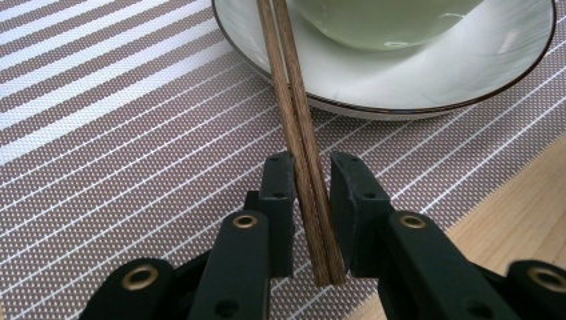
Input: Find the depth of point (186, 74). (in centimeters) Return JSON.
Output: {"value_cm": 18.9}
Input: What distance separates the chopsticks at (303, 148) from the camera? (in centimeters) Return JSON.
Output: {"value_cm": 12.3}
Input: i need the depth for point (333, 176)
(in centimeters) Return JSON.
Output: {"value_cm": 10.9}
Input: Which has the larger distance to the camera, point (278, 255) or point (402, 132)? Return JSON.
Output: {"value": "point (402, 132)"}
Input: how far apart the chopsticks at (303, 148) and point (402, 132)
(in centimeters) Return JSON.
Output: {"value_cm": 9.2}
